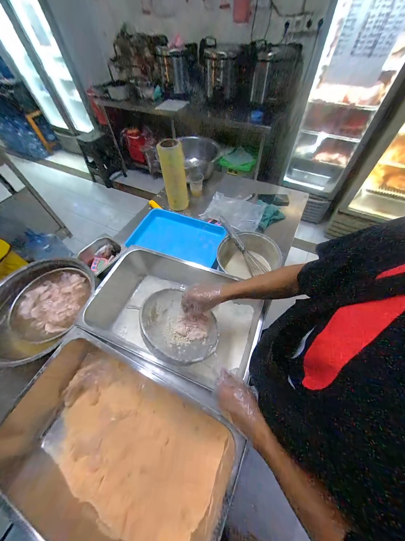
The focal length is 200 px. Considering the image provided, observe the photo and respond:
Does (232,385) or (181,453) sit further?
(181,453)

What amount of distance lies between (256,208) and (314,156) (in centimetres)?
118.2

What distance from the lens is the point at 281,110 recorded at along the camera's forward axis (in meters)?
1.660

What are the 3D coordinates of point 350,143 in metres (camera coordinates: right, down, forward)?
(1.094, -0.934, 1.447)

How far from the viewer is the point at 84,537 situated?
409 mm

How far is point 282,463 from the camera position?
12.59 inches

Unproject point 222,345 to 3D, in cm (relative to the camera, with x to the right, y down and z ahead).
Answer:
(6.7, 24.9, 64.7)

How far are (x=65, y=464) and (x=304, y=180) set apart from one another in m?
2.311

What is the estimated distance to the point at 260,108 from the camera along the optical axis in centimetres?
155.7

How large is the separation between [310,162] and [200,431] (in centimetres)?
205.0

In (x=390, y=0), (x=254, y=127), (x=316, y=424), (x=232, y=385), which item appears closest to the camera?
(x=316, y=424)

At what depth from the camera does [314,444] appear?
331 mm

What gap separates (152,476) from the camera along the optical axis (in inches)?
19.53

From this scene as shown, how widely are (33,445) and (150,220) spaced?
0.835m

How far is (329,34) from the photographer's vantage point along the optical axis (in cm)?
110.1

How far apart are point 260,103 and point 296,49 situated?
43.0cm

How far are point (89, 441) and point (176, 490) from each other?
25.5 centimetres

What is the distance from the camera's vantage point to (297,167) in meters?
1.814

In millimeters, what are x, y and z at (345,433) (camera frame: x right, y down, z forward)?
(238, 272, 326)

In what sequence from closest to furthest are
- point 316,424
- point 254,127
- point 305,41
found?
1. point 316,424
2. point 305,41
3. point 254,127

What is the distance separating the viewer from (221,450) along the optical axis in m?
0.538

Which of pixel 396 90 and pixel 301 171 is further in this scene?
pixel 301 171

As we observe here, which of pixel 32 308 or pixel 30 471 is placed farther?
pixel 32 308
